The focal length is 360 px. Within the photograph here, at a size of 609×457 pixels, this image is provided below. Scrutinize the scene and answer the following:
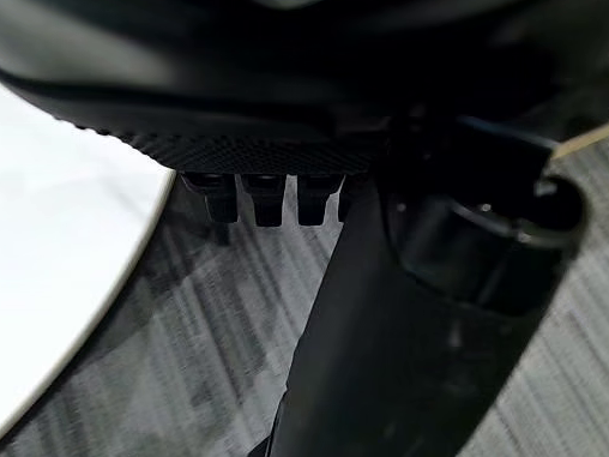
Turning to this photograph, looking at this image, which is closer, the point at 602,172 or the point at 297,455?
the point at 297,455

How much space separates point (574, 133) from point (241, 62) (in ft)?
0.193

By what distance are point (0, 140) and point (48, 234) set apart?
0.284 feet

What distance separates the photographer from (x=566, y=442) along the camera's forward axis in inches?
23.16

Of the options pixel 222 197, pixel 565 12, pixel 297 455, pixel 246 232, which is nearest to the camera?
pixel 565 12

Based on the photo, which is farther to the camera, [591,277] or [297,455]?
[591,277]

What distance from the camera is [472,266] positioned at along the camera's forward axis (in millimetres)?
44

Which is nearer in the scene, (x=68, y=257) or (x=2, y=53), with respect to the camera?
(x=2, y=53)

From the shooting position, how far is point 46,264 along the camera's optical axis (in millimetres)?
231

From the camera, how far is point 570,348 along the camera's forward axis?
65.2 centimetres

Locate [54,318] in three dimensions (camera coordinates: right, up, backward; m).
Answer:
(-0.155, -0.056, -0.219)

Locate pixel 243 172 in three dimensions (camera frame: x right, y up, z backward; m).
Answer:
(-0.014, 0.013, -0.087)

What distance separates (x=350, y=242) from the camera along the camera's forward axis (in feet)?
0.195

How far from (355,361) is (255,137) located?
0.043 metres

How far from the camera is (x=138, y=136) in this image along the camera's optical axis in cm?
7.2

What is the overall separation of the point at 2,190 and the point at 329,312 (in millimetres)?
285

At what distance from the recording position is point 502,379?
0.052 m

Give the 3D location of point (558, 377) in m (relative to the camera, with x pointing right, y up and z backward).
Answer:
(0.450, -0.264, -0.630)

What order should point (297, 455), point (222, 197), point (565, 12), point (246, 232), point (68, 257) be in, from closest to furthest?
point (565, 12) → point (297, 455) → point (222, 197) → point (68, 257) → point (246, 232)

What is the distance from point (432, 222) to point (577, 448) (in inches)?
31.19

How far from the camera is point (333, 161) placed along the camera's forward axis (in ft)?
0.245

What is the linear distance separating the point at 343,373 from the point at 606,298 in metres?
0.865

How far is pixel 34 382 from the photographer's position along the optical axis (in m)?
0.204
